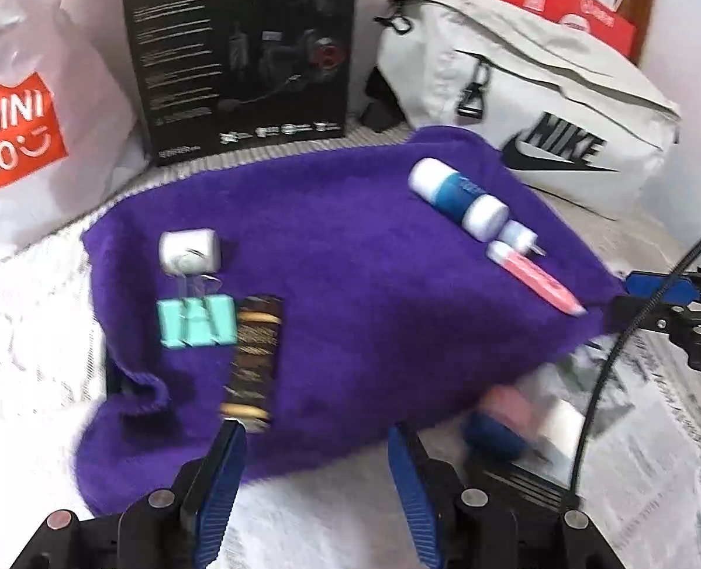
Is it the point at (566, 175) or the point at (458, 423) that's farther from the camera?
The point at (566, 175)

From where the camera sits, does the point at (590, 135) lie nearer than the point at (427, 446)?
No

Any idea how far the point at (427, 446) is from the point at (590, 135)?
Approx. 34.9cm

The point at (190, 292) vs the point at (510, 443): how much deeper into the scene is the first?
Approx. 5.8cm

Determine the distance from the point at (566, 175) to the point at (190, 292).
Approx. 37.8cm

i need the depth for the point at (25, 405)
Approx. 15.0cm

